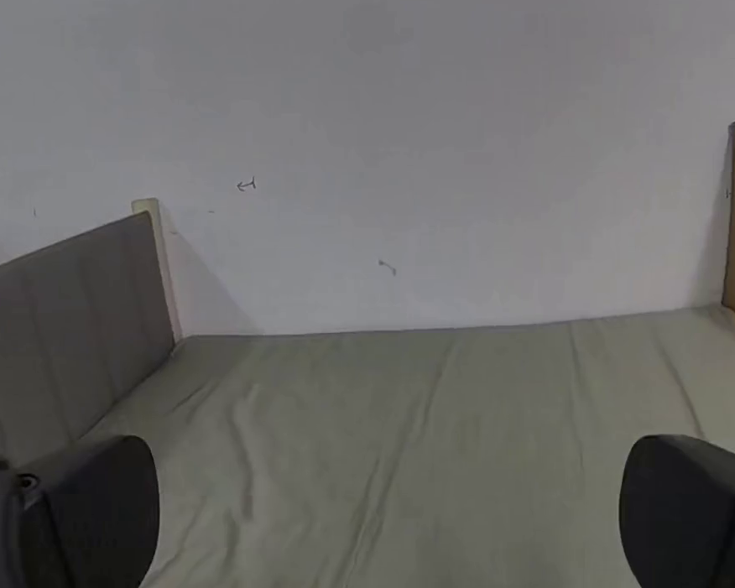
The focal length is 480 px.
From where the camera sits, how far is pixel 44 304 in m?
0.735

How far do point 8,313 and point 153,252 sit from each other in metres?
0.501

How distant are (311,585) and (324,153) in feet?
2.902

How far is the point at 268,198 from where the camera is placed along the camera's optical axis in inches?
44.42

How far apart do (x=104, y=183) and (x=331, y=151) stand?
647 mm

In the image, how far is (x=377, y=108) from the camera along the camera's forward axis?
1.027 meters

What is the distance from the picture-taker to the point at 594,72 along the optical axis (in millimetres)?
935

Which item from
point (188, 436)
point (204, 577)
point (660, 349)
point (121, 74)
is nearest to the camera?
point (204, 577)

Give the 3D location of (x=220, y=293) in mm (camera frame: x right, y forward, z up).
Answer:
(-388, 1228, -4)

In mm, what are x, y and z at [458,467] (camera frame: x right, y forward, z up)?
(134, 691, -266)

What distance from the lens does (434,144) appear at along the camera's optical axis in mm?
1042

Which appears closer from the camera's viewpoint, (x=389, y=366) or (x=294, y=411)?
(x=294, y=411)

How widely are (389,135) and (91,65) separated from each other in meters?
0.841

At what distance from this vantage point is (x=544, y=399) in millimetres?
832

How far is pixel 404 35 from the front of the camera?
3.151 ft

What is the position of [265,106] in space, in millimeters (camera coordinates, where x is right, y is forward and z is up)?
(-245, 1051, 438)

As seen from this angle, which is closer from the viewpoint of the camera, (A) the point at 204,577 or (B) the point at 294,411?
(A) the point at 204,577

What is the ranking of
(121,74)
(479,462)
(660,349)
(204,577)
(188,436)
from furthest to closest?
(121,74) > (660,349) > (188,436) > (479,462) > (204,577)

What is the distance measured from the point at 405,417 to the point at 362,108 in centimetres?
67.6

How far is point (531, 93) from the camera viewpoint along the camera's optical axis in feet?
3.196

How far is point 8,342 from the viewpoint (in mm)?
644

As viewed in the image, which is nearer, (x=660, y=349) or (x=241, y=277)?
(x=660, y=349)

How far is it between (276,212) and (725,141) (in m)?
1.163
